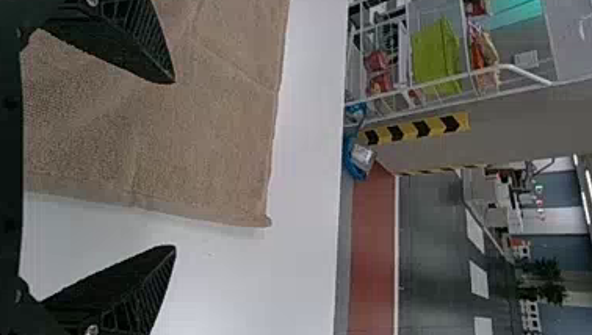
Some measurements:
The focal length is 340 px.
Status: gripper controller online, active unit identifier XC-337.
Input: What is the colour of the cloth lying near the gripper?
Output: The cloth is brown.
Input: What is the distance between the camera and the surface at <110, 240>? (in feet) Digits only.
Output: 0.9
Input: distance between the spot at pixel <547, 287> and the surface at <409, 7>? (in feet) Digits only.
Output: 41.3
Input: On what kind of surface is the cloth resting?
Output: The cloth is resting on a smooth white surface.
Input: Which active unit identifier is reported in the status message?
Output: The reported active unit identifier is XC-337.
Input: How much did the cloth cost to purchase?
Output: The photo cannot show its price.
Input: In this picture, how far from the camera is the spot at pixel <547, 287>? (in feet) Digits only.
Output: 35.6
